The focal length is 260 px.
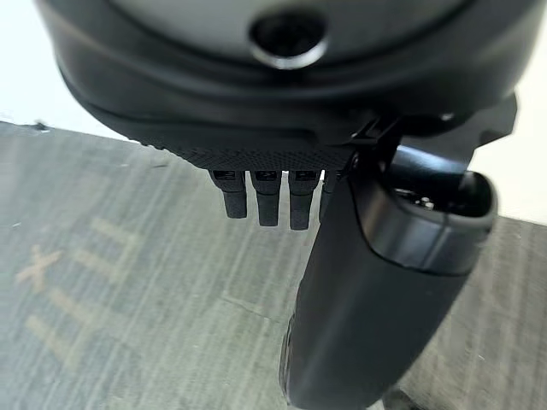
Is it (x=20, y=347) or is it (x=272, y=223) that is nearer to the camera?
(x=272, y=223)

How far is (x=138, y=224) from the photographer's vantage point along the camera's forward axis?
751 millimetres

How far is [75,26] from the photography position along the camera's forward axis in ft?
0.145

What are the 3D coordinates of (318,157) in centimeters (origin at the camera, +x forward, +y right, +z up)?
(7.9, 1.0, 1.8)

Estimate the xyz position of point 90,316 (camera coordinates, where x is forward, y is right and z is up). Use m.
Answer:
(0.710, -0.534, -0.274)

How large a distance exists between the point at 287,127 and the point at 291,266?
547mm

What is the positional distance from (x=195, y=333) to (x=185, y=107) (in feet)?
2.155

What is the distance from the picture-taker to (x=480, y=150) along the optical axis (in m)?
0.472

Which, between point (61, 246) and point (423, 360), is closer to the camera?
point (423, 360)

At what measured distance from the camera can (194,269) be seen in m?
0.656

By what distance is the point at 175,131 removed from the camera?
6.3cm

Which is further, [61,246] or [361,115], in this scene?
[61,246]

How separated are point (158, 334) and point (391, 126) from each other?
733 mm

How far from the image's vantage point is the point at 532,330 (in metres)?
0.486

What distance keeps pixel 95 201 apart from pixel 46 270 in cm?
25.8

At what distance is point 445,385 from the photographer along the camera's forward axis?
1.669 ft

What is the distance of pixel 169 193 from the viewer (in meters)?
0.749

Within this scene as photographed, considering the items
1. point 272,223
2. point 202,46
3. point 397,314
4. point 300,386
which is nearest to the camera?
point 202,46

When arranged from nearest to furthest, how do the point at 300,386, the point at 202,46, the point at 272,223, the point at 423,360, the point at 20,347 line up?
1. the point at 202,46
2. the point at 300,386
3. the point at 272,223
4. the point at 423,360
5. the point at 20,347

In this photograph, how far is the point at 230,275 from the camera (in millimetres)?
624

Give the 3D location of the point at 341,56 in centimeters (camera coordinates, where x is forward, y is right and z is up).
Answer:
(4.8, 1.0, 3.0)

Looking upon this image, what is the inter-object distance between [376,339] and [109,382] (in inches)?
32.20

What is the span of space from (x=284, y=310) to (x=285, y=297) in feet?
0.089
